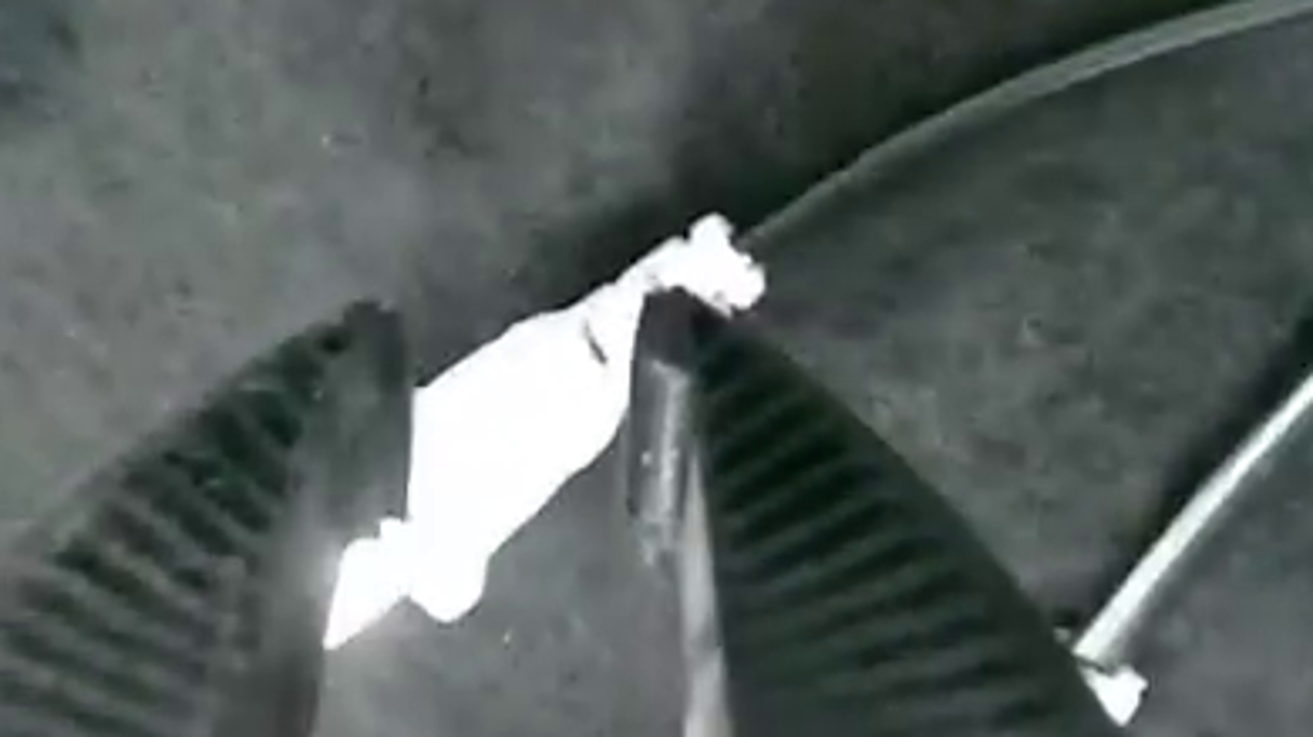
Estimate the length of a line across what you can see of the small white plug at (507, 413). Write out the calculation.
Actual size ≈ 1.4 cm
Endpoints: (455, 365), (574, 474)
Apparent size = sqrt((574 - 455)^2 + (474 - 365)^2) = 161 px
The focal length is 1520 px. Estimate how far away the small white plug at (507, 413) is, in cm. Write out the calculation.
Depth = focal length * actual size / apparent size = 1520 * 1.4 / 161 = 13.2 cm
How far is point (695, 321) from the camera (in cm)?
12.4
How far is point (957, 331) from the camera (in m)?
0.13
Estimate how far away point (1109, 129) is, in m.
0.12
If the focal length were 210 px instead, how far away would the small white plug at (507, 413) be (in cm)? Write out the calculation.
Depth = focal length * actual size / apparent size = 210 * 1.4 / 161 = 1.8 cm
